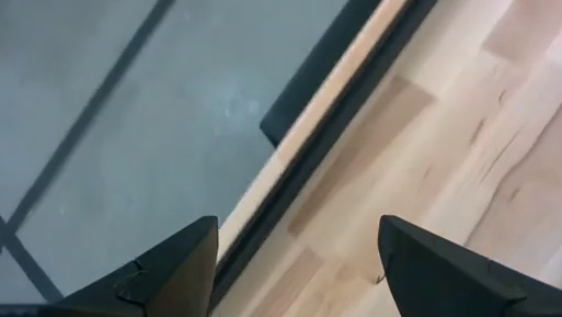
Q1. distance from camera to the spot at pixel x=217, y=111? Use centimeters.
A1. 137 centimeters.

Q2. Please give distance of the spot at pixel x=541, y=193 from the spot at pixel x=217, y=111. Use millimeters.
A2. 1194 millimeters.

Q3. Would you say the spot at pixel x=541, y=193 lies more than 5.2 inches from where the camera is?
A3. Yes.

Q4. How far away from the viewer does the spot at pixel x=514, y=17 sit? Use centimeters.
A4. 31 centimeters.

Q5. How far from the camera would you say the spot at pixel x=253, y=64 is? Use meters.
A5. 1.35 meters.

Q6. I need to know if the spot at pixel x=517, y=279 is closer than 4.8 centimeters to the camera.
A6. No.

